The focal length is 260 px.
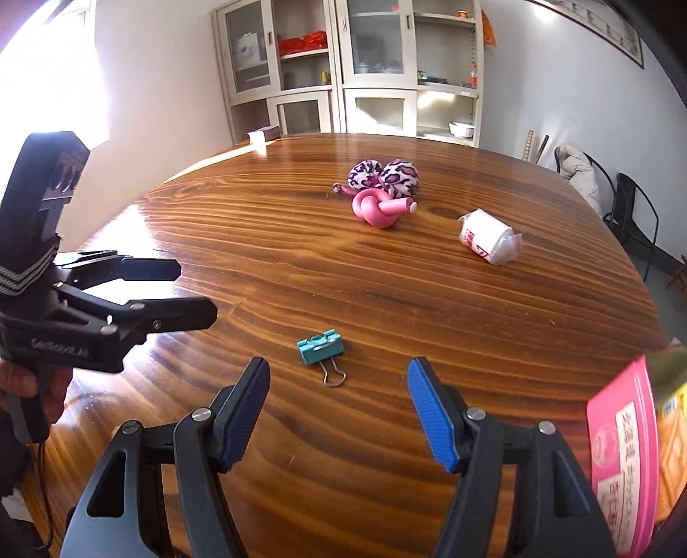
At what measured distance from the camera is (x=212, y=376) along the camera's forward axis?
0.488ft

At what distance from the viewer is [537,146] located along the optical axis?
48.08 inches

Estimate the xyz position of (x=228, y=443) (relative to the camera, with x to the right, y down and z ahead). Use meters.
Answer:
(-0.030, 0.042, 0.061)

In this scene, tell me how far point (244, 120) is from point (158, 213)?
5.689ft

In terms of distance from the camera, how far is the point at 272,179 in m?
0.390

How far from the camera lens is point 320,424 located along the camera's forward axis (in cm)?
12.6

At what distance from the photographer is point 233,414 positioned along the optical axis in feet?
0.235

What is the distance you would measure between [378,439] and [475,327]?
0.099m

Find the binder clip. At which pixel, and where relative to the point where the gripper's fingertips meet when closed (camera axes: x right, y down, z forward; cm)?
[320, 341], offset (-1.1, -0.9, 2.2)

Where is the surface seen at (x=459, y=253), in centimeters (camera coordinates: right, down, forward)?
(11.0, -3.6, 21.9)

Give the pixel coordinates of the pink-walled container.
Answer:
[618,463]

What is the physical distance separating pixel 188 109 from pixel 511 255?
183.4 centimetres

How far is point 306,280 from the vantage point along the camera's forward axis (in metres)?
0.206

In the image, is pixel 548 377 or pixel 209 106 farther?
pixel 209 106

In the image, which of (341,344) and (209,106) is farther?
(209,106)

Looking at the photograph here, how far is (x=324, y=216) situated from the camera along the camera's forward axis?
27.8 cm

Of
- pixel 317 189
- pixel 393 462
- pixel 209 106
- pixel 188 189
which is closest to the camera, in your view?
pixel 393 462

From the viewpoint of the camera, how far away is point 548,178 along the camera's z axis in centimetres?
40.2

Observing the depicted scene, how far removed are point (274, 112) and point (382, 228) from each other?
169.1 centimetres
